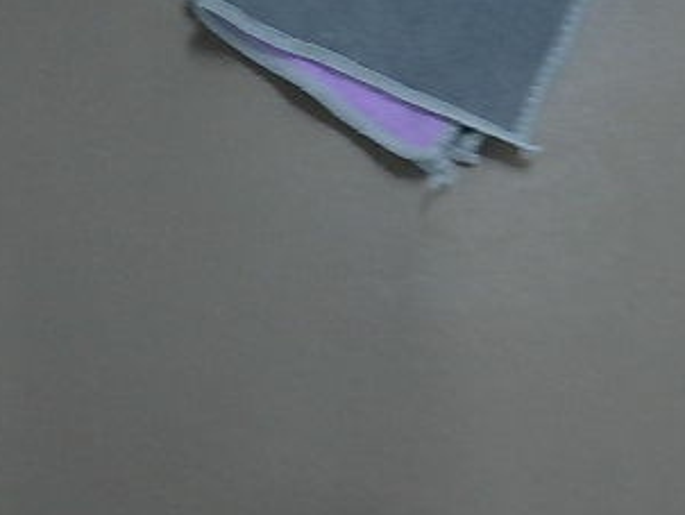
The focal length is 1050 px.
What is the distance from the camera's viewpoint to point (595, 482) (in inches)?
13.94

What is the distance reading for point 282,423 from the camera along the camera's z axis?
35.6cm

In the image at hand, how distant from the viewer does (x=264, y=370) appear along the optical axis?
14.18 inches

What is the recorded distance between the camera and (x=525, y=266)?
374 millimetres

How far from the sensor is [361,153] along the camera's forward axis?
383 mm

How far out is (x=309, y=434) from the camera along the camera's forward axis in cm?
35.5

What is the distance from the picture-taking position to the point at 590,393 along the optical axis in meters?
0.36

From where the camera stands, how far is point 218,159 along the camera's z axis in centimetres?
38.0

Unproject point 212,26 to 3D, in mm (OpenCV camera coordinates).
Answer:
(-48, -85, 386)

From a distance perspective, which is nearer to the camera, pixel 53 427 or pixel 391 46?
pixel 53 427

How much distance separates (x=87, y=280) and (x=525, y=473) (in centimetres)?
16.5

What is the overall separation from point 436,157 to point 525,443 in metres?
0.10

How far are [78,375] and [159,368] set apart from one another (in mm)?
28

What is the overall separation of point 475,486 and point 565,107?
14.4 centimetres

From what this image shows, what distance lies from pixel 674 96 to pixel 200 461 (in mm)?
220

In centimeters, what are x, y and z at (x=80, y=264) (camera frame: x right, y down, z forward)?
(-9.2, 0.2, 36.8)

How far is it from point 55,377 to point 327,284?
9.8 cm

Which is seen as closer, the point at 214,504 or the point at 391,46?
the point at 214,504

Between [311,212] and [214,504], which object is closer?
[214,504]

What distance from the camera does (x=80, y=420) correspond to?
1.159ft

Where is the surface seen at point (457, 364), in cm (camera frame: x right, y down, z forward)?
(4.0, 3.7, 36.3)
